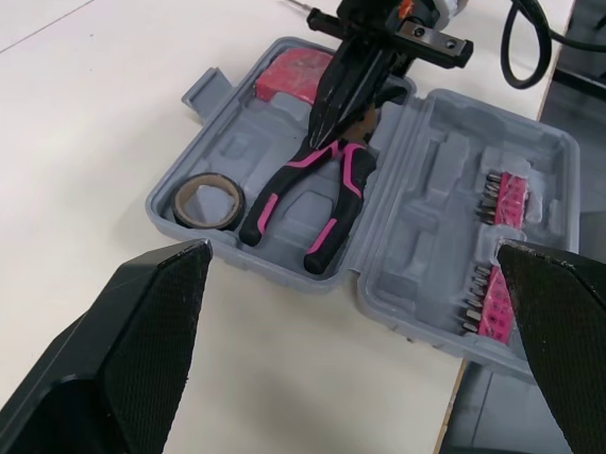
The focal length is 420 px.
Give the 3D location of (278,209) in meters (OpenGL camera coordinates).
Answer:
(-0.015, 0.011, -0.258)

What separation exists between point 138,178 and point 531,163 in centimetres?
27.8

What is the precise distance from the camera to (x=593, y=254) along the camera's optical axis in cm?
36.1

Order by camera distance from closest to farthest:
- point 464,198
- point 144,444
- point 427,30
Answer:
point 144,444 → point 427,30 → point 464,198

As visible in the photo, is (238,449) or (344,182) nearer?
(238,449)

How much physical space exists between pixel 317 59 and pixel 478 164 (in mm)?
147

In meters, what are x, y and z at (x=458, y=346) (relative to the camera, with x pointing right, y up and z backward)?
(0.078, -0.059, -0.206)

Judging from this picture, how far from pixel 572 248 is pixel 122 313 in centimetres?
26.4

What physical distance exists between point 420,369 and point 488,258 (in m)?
0.078

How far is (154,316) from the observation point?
70 millimetres

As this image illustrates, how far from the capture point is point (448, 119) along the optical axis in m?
0.312

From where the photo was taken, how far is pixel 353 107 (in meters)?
0.262

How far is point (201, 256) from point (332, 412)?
13.9 cm

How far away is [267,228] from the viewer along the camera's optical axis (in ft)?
0.823

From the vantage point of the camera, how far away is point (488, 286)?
231 mm

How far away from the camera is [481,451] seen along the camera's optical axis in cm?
31.7

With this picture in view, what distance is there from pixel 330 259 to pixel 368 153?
83 millimetres

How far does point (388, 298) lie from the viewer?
21.8cm

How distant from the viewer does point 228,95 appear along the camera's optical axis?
29.6 cm

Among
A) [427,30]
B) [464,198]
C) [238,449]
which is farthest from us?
[464,198]

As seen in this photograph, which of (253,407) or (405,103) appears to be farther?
(405,103)

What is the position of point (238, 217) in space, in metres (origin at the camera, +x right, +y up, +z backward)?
(-0.038, 0.006, -0.249)
